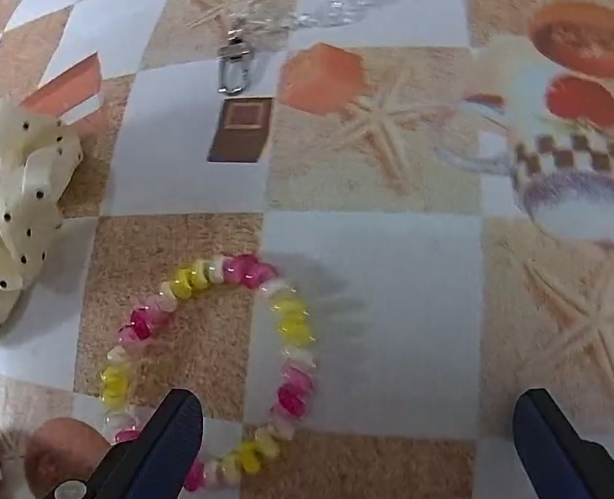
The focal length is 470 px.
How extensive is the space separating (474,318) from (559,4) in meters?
0.130

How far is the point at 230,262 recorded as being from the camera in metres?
0.139

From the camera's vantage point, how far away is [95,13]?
0.669 feet

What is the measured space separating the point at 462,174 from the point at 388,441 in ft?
0.267

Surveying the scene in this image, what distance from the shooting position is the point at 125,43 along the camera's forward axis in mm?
189

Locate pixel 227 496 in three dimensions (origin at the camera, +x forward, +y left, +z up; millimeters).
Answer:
(124, 25, -73)

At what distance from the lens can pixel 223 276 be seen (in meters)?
0.141

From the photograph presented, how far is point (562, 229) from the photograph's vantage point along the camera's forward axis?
0.124 metres

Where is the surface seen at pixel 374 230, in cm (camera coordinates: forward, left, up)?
(13.7, -2.0, 0.6)

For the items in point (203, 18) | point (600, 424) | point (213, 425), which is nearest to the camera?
point (600, 424)

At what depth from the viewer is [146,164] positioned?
0.537 ft

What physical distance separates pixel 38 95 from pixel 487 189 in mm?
208

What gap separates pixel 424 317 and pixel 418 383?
0.019 m

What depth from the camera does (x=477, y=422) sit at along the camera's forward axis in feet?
0.376

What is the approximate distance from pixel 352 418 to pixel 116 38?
0.630ft

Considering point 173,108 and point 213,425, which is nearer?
point 213,425

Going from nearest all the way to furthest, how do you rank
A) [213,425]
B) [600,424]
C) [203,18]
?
1. [600,424]
2. [213,425]
3. [203,18]

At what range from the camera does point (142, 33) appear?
0.188m

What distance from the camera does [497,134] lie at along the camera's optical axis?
13.6 centimetres

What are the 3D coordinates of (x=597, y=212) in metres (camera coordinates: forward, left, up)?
(0.122, -0.088, 0.012)

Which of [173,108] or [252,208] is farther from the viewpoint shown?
[173,108]

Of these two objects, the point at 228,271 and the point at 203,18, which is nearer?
the point at 228,271

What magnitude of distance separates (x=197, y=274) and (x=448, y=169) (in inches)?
3.27
